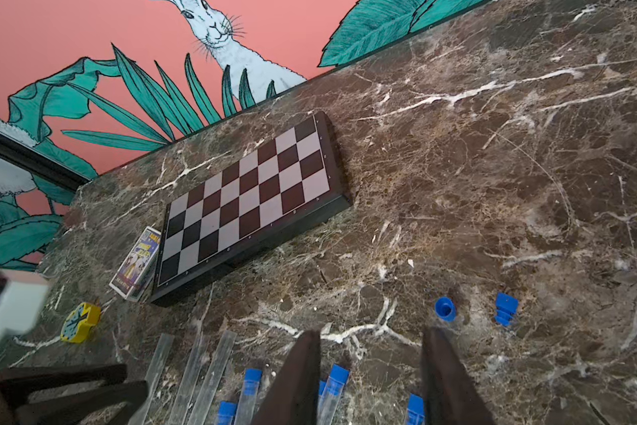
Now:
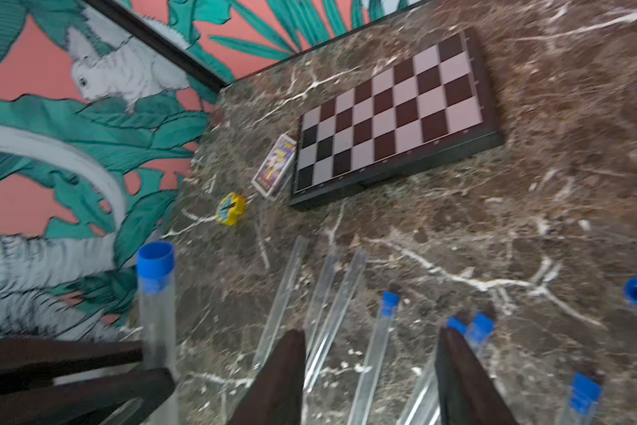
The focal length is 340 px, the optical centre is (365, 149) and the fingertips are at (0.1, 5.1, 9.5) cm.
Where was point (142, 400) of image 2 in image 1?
out of view
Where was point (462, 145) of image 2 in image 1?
[317, 211]
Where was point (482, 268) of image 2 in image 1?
[338, 321]
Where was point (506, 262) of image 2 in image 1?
[357, 310]
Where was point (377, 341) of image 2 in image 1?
out of view
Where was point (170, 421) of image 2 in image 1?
out of view
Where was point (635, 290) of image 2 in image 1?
[443, 308]
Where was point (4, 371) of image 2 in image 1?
out of view
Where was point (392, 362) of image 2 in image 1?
out of view
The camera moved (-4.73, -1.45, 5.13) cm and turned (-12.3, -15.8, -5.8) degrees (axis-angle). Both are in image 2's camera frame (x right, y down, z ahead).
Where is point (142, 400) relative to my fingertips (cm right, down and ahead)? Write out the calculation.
Same point in image 1: out of view, so can't triangulate
Depth by eye ≈ 16.6 cm
Right of the camera ≈ -10.9 cm
Down from the camera ≈ 11.5 cm
Offset = (right, down, depth) - fingertips = (-10.9, 11.5, 16.6) - (0.1, 5.1, 9.5) = (-11.0, 6.4, 7.1) cm
Between the fingers? no
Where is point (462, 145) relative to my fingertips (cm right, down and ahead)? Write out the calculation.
Same point in image 1: (317, 211)
Lens distortion: small
With the camera's turn undone = (317, 211) rotated by (12.3, 15.8, 5.8) degrees = (409, 137)
Disparity in x = 409 - 462 = -53 px
Pixels from centre = 409 - 365 = 44 px
Depth = (focal length × move right - pixels from centre × move ahead) / disparity = (340 × (-4.73) - 44 × 5.13) / (-53) = (-1608.2 - 225.72) / (-53) = -1833.92 / (-53) = 34.6 cm
Right of the camera = (x - centre x) × depth / focal length = (462 - 365) × 34.6 / 340 = 9.9 cm
Down from the camera = (y - centre y) × depth / focal length = (145 - 149) × 34.6 / 340 = -0.4 cm
Offset = (right, down, depth) - fingertips = (9.9, -0.4, 34.6) - (0.1, 5.1, 9.5) = (9.8, -5.5, 25.1) cm
Between the fingers? no
